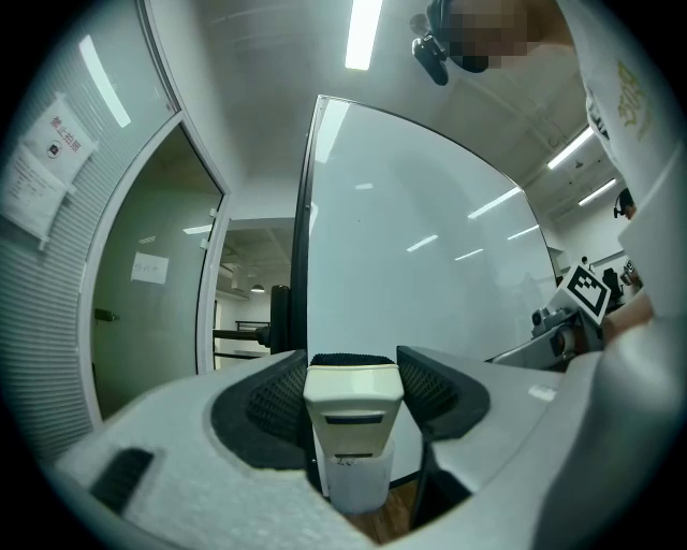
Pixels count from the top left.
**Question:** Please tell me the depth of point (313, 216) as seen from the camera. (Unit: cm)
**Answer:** 21.6

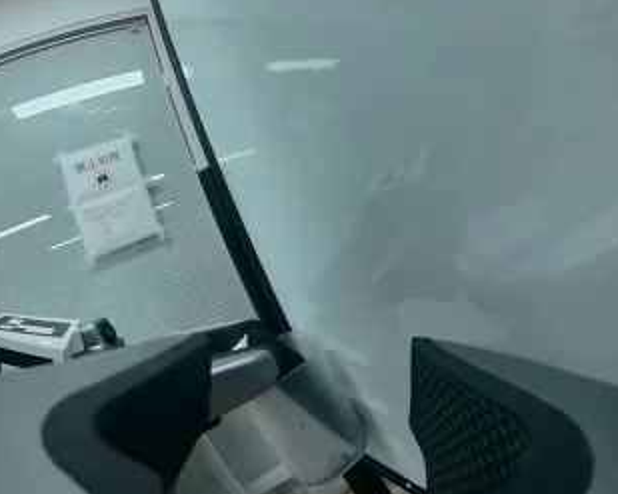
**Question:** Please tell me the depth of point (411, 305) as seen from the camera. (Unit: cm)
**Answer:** 13.1

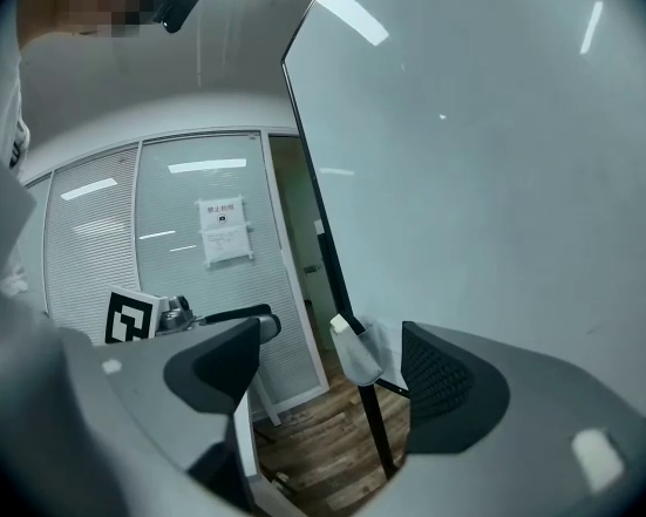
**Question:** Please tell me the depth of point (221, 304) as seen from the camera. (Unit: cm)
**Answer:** 113.1

